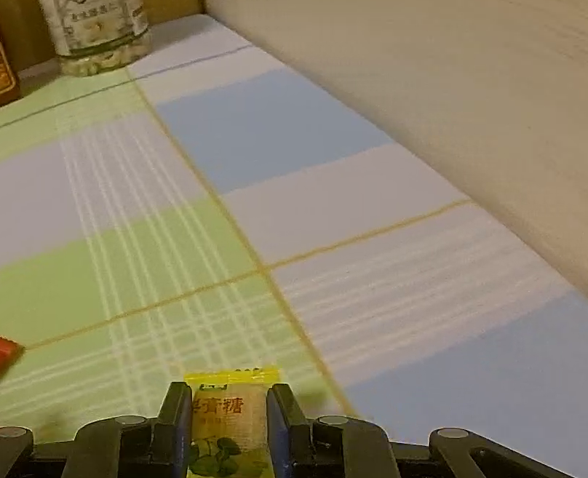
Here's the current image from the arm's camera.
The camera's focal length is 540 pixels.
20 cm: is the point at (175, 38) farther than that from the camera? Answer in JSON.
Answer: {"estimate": true}
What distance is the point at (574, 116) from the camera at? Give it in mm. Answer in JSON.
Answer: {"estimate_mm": 202}
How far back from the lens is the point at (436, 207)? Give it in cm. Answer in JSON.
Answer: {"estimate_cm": 28.0}
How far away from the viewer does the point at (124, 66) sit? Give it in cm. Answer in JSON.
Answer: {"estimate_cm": 49.2}
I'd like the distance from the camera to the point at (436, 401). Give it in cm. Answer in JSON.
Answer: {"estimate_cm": 19.2}
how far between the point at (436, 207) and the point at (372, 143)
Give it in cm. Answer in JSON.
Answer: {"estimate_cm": 7.3}
